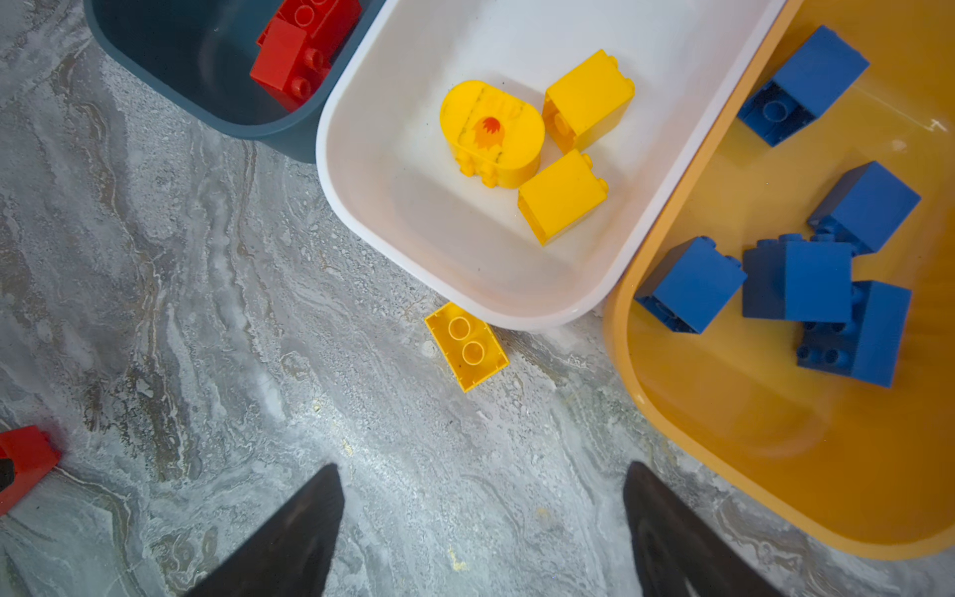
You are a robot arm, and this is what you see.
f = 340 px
1. Give me the side offset to the white container at (445, 227), measured from the fingertips. In inches, please. Reply in plain English.
Around 0.8 inches left.
2. Is the pointing axis of your fingers within 1.6 inches of the yellow brick at (465, 339)? Write 1 for yes and 0 for no.
1
3. Should the hand be moved left or right to match up with the orange tub at (840, 450)? Reply in plain English.
My answer: right.
